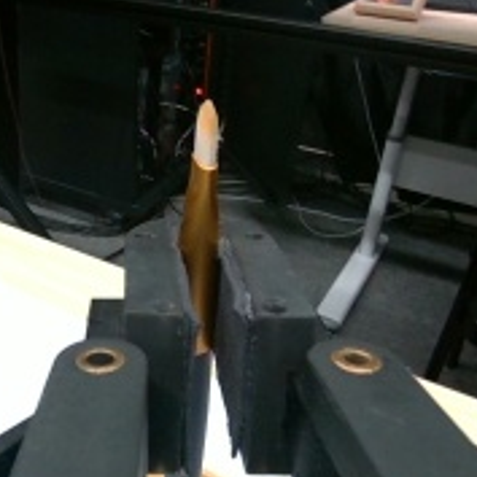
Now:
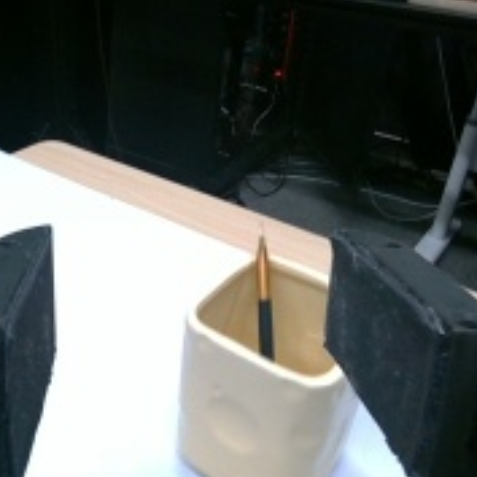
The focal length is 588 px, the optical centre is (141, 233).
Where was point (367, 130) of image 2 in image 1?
[291, 146]
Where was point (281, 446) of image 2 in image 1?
out of view
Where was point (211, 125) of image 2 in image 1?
[131, 149]
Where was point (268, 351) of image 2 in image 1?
out of view
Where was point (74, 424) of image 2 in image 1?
out of view
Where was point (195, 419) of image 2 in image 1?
out of view
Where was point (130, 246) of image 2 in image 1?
out of view
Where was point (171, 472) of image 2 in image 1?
out of view
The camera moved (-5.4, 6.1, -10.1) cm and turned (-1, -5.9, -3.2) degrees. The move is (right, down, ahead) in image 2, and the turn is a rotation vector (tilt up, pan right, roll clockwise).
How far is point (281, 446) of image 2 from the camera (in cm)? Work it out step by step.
Same point in image 1: out of view, so can't triangulate
Depth by eye ~ 27.5 cm
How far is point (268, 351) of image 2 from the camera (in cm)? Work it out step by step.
Same point in image 1: out of view, so can't triangulate
Depth by eye ~ 32.5 cm
